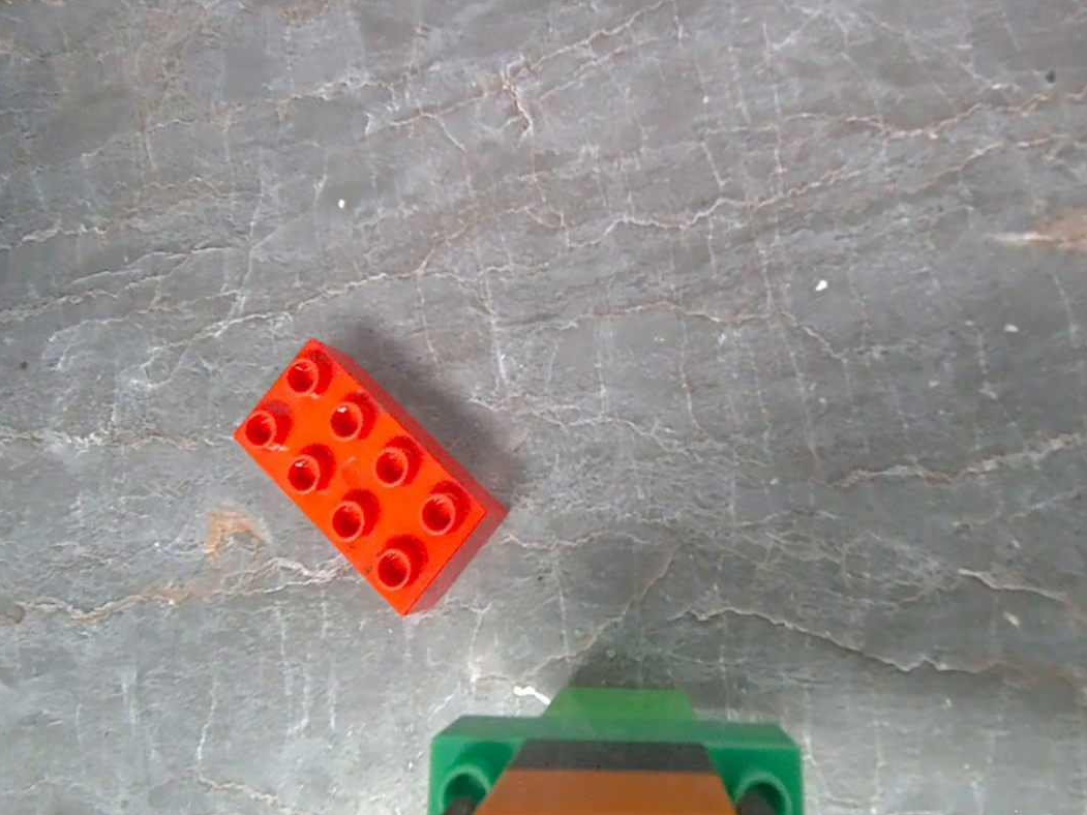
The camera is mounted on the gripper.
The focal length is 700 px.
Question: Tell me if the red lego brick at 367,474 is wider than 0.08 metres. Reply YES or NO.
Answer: NO.

